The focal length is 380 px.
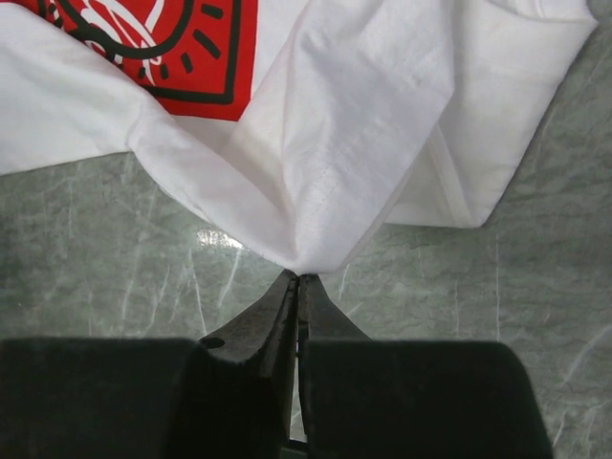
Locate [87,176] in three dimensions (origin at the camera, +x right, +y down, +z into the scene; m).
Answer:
(-0.179, -0.040, 0.294)

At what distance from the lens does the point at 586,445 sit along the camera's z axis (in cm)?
22.0

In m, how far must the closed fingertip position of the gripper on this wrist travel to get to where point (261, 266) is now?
0.12

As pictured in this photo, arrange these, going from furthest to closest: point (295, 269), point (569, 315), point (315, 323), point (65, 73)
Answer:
point (65, 73) → point (569, 315) → point (295, 269) → point (315, 323)

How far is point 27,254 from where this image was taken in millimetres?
335

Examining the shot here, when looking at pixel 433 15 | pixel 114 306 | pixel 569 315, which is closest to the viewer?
pixel 433 15

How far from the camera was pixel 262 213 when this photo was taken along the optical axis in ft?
0.59

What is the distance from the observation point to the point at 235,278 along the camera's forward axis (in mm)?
271

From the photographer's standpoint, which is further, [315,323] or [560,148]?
[560,148]

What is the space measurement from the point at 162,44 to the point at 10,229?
0.23 meters

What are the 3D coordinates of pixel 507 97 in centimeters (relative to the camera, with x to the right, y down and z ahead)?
(10.1, -6.8, 19.4)

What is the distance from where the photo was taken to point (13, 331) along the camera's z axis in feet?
1.20

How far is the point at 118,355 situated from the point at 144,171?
0.885 feet

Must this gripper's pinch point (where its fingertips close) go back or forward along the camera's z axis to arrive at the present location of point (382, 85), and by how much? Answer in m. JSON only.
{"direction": "forward", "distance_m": 0.029}

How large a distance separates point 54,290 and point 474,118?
366 millimetres

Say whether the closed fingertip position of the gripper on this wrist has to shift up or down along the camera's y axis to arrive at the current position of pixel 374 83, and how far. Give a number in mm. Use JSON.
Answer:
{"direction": "up", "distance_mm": 87}

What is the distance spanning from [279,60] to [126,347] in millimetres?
217

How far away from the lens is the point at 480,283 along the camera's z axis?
0.719 feet

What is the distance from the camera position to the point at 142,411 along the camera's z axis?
0.098ft

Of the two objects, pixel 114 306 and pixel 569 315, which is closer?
pixel 569 315

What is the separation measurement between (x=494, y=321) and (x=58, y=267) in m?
0.35

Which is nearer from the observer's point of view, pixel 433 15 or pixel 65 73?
pixel 433 15

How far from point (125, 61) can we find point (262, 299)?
23.5cm

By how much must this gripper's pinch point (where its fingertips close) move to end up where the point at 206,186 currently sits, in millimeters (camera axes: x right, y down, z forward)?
(-51, -40, 48)

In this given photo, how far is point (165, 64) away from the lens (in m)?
0.25

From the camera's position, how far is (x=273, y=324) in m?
0.09

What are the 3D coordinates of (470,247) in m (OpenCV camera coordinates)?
(0.091, 0.011, 0.216)
